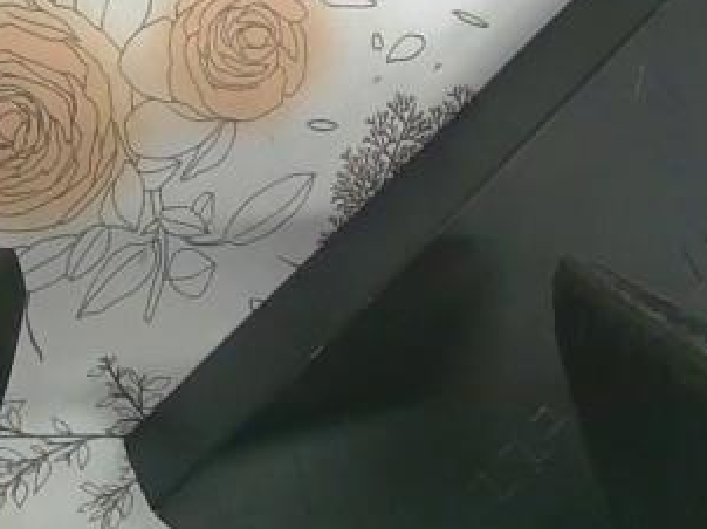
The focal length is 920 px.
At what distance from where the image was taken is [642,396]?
0.117 meters

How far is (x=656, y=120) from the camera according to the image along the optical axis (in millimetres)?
171

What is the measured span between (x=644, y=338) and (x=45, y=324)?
10.0cm

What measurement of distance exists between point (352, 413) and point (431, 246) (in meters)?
0.032

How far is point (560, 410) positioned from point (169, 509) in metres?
0.076

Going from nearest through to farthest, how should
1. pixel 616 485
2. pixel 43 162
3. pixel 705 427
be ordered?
pixel 705 427
pixel 616 485
pixel 43 162

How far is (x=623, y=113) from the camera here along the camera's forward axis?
168 millimetres

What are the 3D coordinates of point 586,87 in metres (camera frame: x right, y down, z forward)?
(0.041, -0.031, 0.162)

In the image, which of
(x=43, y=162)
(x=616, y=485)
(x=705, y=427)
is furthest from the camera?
(x=43, y=162)

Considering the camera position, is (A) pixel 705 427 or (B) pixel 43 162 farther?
(B) pixel 43 162

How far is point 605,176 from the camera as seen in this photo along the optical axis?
17.0cm

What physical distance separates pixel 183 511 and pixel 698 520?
8.4 cm

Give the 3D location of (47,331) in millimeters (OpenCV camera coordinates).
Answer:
(-54, 12, 160)

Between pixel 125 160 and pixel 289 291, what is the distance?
0.130ft

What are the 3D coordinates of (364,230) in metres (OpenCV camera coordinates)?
(0.002, -0.007, 0.173)

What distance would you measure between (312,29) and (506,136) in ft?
0.132

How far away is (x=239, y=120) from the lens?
0.536ft

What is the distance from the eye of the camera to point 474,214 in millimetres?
160

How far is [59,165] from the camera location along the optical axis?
0.498 feet

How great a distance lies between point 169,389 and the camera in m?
0.174

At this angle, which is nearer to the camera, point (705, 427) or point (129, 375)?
point (705, 427)

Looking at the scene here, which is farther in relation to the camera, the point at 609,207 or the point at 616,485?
the point at 609,207

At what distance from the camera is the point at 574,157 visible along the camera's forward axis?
166 millimetres
